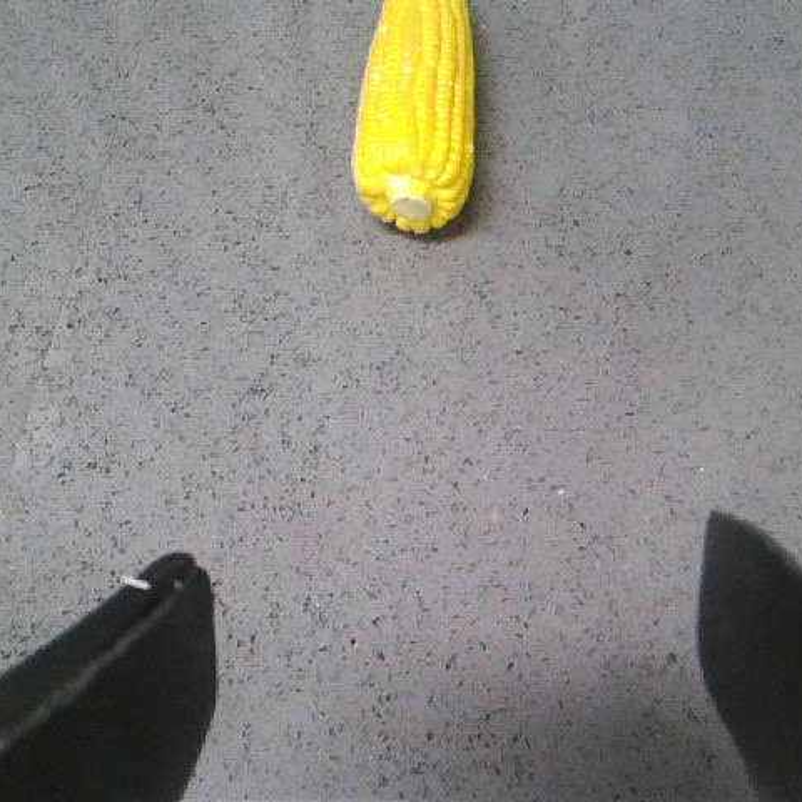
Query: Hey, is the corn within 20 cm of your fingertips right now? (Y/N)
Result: N
